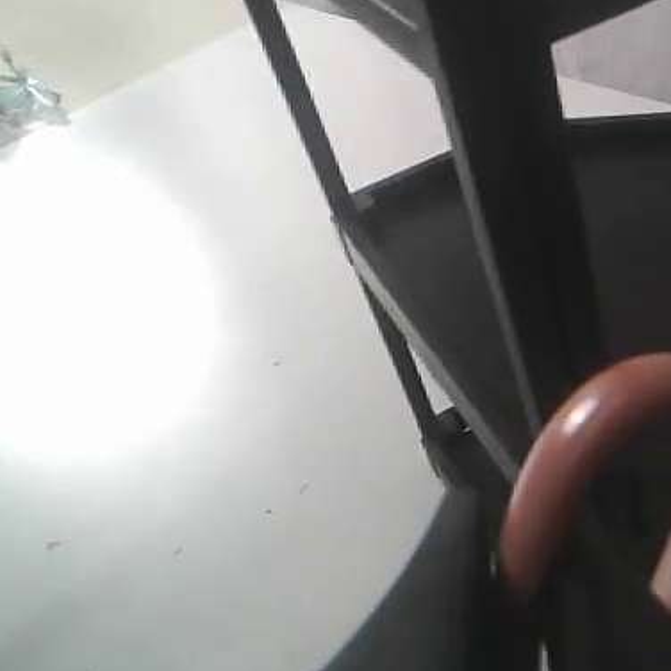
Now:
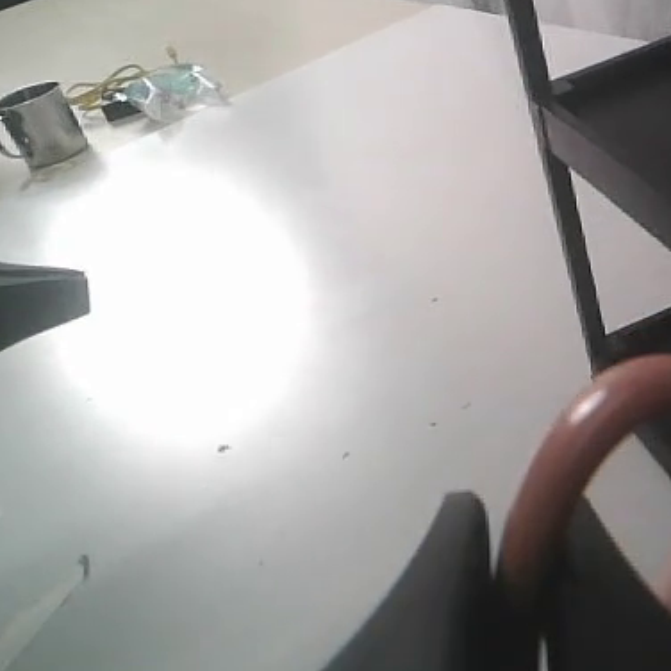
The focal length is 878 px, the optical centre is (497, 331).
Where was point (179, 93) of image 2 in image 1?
[14, 109]
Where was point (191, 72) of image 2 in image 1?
[26, 85]
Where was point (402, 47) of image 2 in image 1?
[252, 55]
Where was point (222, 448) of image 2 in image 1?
[51, 545]
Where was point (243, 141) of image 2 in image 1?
[81, 167]
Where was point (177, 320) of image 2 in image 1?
[6, 389]
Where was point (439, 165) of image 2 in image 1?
[286, 200]
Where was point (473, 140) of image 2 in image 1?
hidden
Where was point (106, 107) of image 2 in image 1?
out of view
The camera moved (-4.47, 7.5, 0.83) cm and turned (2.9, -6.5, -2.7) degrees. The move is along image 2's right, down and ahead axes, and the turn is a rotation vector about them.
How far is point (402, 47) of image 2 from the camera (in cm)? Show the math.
Same point in image 1: (252, 55)
Lens distortion: small
Corrected for the turn = (252, 55) rotated by (-2.9, 6.5, 2.7) degrees = (371, 101)
Parallax in y = 101 - 47 = 54 px
Pixels from centre = 101 - 331 = -230 px
Depth = (focal length * move down - pixels from centre * move ahead) / parallax = (878 * 7.5 - (-230) * 0.83) / 54 = (6585 - (-190.9)) / 54 = 6775.9 / 54 = 125.5 cm
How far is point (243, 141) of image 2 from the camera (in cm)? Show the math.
Same point in image 1: (81, 167)
Lens distortion: small
Corrected for the turn = (81, 167) rotated by (-2.9, 6.5, 2.7) degrees = (207, 203)
Parallax in y = 203 - 141 = 62 px
Pixels from centre = 203 - 331 = -128 px
Depth = (focal length * move down - pixels from centre * move ahead) / parallax = (878 * 7.5 - (-128) * 0.83) / 62 = (6585 - (-106.24)) / 62 = 6691.24 / 62 = 107.9 cm
